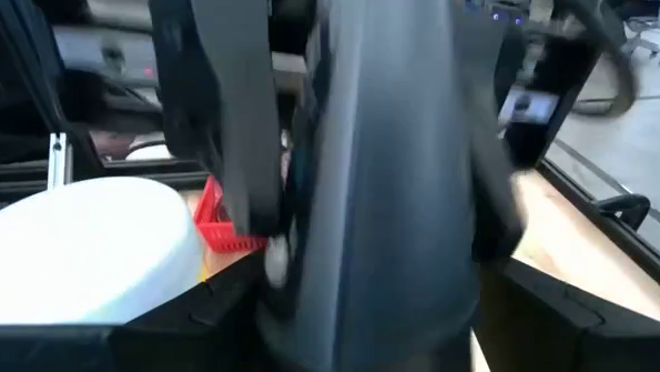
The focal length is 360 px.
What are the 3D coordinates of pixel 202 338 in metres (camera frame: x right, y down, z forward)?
(-0.020, 0.023, 0.055)

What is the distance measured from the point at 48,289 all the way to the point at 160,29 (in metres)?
0.118

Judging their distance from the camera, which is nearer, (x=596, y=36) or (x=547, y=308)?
(x=547, y=308)

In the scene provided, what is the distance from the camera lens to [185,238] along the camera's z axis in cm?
18.1

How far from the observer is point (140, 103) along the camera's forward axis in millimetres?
133

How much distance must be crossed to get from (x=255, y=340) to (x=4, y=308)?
12.6 centimetres

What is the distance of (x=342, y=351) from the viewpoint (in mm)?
62

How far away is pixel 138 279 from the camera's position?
153 millimetres

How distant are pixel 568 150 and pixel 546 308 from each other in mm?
2934

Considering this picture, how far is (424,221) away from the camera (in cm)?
6.3

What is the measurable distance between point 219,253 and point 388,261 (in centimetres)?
43.3

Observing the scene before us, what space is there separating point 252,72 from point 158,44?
3.8 centimetres

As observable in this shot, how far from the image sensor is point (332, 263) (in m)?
0.062

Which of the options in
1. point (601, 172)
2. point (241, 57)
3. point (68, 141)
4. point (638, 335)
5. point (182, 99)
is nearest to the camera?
point (638, 335)

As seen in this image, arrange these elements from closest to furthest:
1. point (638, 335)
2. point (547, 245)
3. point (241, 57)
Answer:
1. point (638, 335)
2. point (241, 57)
3. point (547, 245)

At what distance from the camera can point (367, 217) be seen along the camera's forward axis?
0.200 feet

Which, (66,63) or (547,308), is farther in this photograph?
(66,63)

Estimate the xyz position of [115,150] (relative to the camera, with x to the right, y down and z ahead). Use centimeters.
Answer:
(-36.0, -6.0, 61.1)

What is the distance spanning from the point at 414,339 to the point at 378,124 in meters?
0.038

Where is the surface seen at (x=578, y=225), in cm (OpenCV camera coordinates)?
(34.7, 5.6, 49.1)

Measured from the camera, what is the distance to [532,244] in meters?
0.464

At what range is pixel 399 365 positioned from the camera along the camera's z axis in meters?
0.063

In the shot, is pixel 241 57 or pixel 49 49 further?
pixel 49 49
